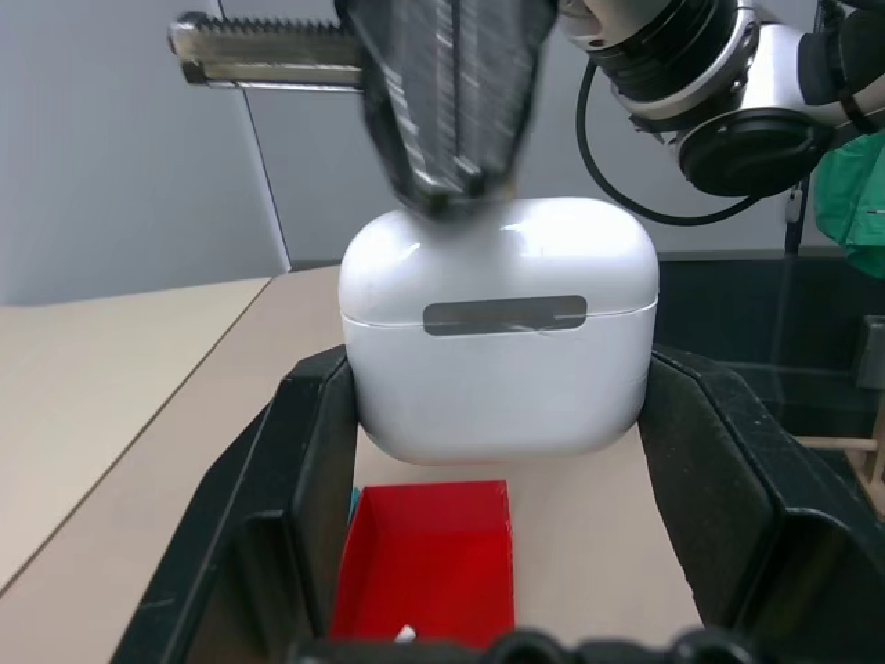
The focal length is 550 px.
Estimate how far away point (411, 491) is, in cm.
26.9
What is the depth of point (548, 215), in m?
0.082
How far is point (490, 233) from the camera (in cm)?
8.0
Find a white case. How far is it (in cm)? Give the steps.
Position in the image: (523, 372)
Edge pixels: (345, 344), (653, 319)
Size in pixels = √((653 - 345)² + (344 - 319)²) = 309 px
Actual size ≈ 4.8 cm
Distance from the camera = focal length × actual size / size in pixels = 550 × 4.8 / 309 = 8.5 cm
